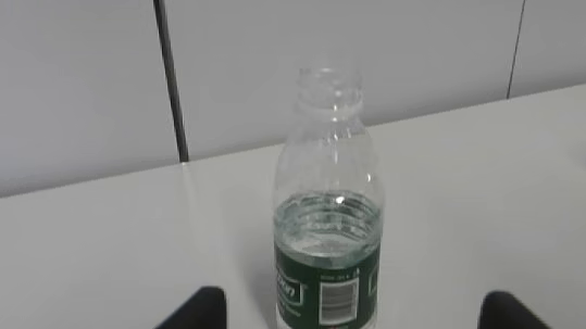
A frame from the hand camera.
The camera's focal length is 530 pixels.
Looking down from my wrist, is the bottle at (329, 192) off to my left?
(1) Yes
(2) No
(1) Yes
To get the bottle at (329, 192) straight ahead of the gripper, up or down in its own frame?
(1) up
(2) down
(2) down
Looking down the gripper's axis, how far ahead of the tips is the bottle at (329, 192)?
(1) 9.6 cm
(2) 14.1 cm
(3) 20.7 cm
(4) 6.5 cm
(2) 14.1 cm
